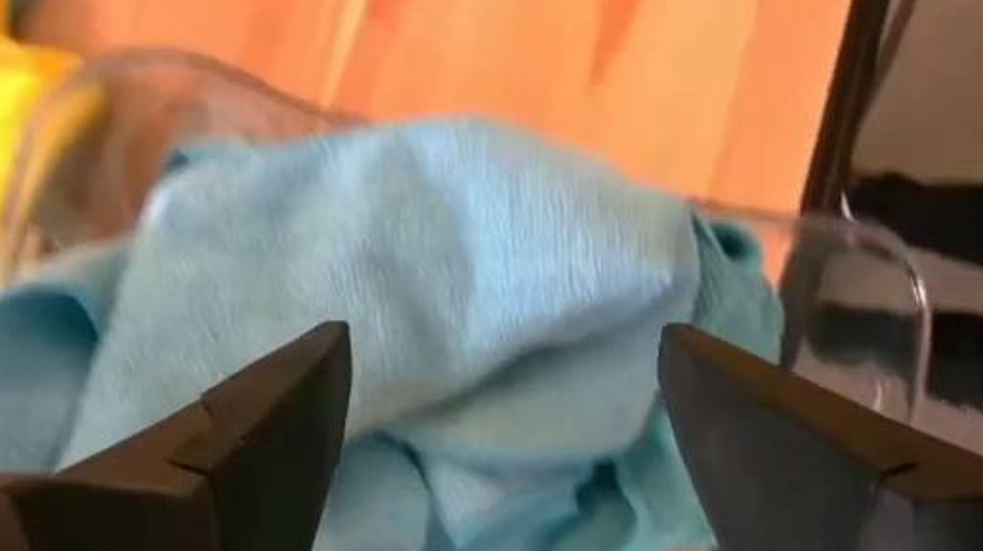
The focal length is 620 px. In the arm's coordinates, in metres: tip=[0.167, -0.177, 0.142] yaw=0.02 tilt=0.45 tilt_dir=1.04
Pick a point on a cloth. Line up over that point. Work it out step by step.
Cloth: at (510, 267)
Going straight down, the gripper lands at: (455, 331)
Error right in the picture ≈ 0.014 m
Error up in the picture ≈ 0.016 m
Picture right, in the arm's axes = (cos(yaw), sin(yaw)) = (cos(0.02), sin(0.02)) = (1.000, 0.020)
Picture up, in the arm's axes = (-sin(yaw), cos(yaw)) = (-0.020, 1.000)
Move = error right × picture right + error up × picture up = 0.014 × (1.000, 0.020) + 0.016 × (-0.020, 1.000) = (0.014, 0.016) m
New position = tip + move = (0.167, -0.177) + (0.014, 0.016) = (0.181, -0.161) m
Length of the move = √(0.014² + 0.016²) = 0.021 m
Lined up before moving (within 0.02 m)? 0.021 ≥ 0.02, so no
